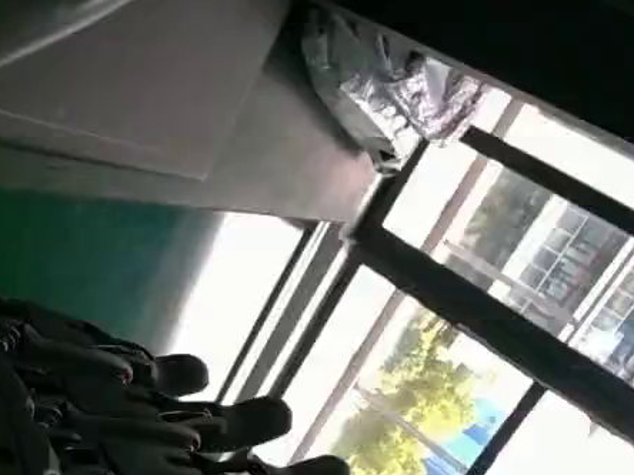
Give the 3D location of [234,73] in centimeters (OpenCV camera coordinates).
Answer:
(-5.7, -11.1, 42.6)

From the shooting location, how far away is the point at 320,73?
19.68 inches

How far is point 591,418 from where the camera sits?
2.721 meters

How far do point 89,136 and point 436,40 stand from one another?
0.200 meters

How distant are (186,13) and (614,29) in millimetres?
223

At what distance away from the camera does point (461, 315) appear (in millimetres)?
2967

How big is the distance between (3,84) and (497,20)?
0.249 metres

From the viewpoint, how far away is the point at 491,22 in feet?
1.104

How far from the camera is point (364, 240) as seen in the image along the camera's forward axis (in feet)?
10.491

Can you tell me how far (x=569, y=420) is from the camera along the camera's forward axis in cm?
277.6

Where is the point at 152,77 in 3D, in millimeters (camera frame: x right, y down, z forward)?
(-97, -94, 363)

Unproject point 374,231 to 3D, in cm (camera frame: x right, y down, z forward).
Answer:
(28.9, -2.4, 319.2)

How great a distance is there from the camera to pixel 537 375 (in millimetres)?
2816

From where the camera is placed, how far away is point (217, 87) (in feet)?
1.377

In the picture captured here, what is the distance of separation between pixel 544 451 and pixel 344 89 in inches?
107.43

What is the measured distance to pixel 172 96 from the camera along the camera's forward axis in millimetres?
387

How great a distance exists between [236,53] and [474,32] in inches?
6.16
